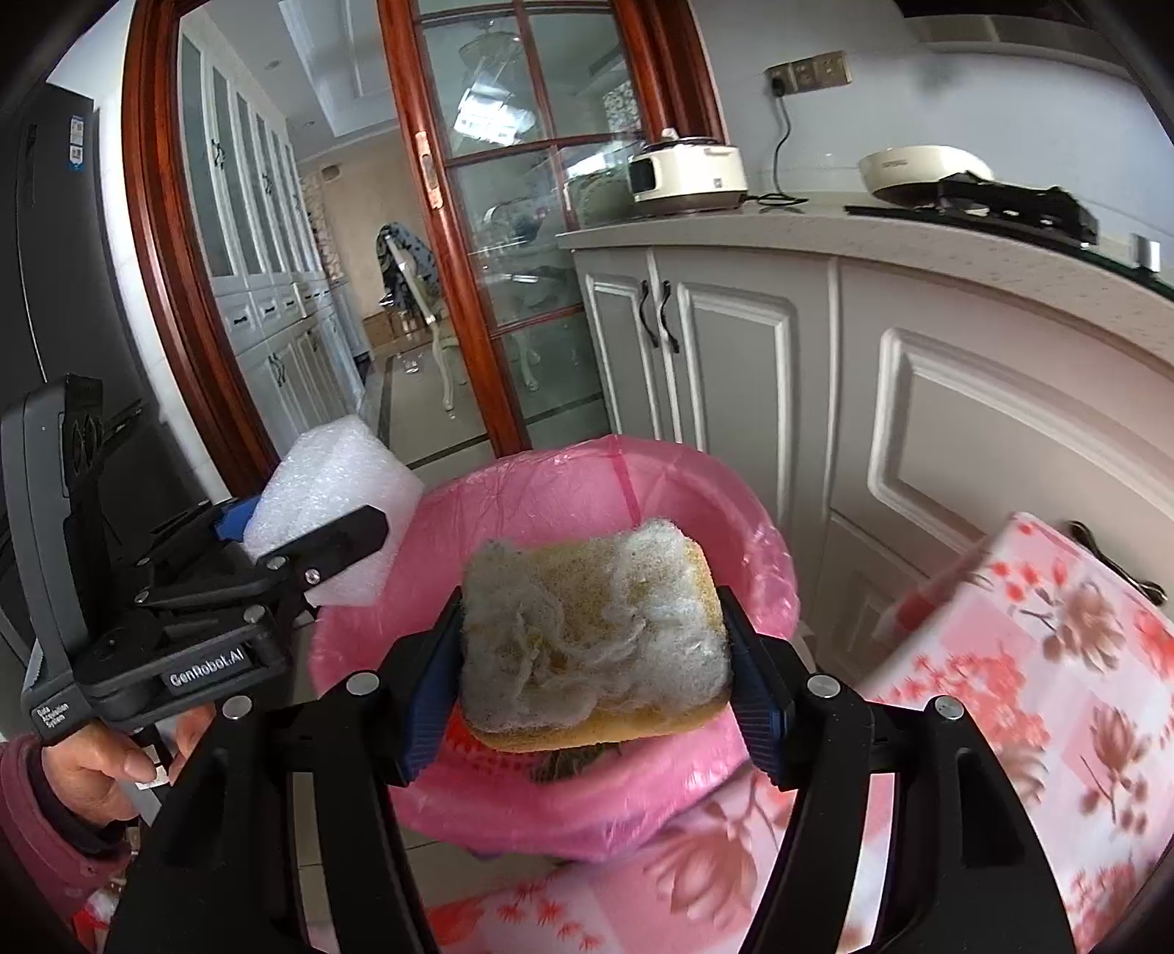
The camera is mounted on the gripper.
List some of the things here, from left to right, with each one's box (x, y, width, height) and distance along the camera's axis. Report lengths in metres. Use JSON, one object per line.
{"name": "white cabinet", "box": [238, 343, 69, 113], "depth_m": 1.276}
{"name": "glass door", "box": [253, 113, 51, 164], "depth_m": 1.661}
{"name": "glass door", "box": [278, 139, 45, 141], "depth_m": 2.254}
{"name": "pink trash bin", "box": [309, 436, 489, 425], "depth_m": 0.122}
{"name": "white cabinet", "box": [319, 305, 46, 107], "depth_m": 2.662}
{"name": "white chair", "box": [385, 236, 74, 176], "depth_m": 2.258}
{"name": "white cabinet", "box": [575, 249, 99, 191], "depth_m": 0.861}
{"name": "white cabinet", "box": [653, 249, 185, 349], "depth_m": 0.574}
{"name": "white cabinet", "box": [803, 514, 122, 170], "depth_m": 0.530}

